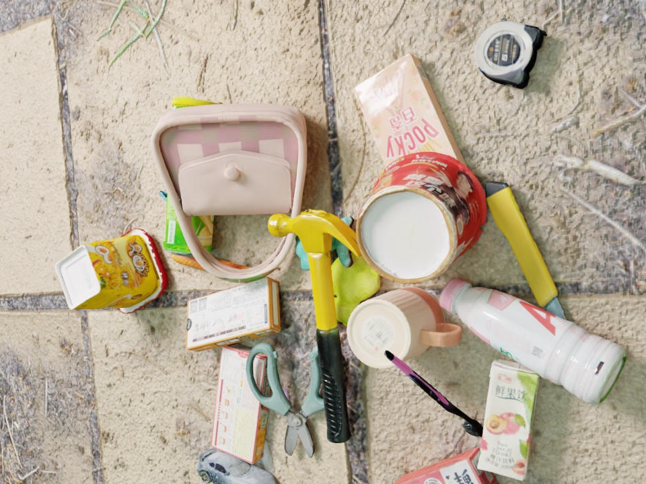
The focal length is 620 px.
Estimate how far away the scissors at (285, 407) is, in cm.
83.4
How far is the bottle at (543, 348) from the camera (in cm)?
66.5
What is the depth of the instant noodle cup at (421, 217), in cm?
68.0
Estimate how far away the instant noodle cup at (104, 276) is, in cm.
92.8
